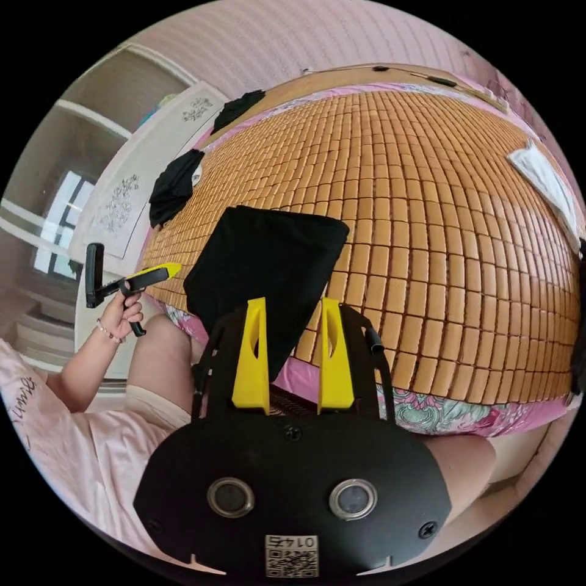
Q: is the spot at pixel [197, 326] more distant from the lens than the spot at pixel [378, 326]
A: yes
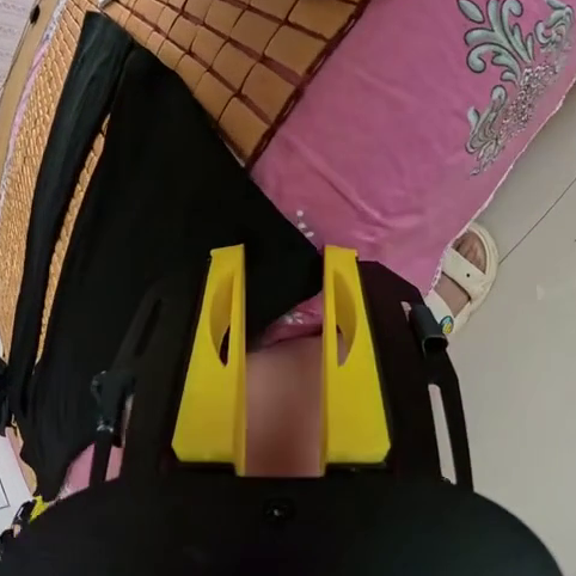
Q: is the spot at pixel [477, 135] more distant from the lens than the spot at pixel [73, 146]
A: no
